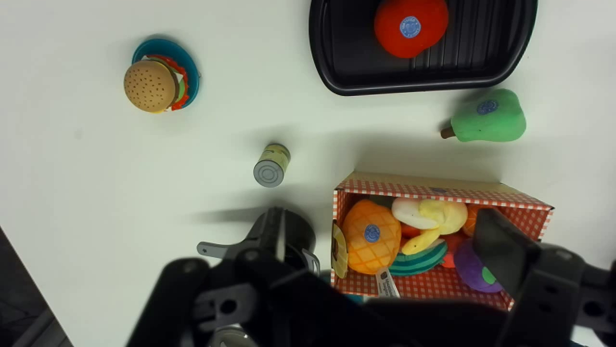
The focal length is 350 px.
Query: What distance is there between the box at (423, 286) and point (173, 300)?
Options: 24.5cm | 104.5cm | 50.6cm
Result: 50.6cm
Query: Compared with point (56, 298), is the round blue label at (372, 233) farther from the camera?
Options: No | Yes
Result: No
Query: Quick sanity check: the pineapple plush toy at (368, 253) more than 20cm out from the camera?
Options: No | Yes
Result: Yes
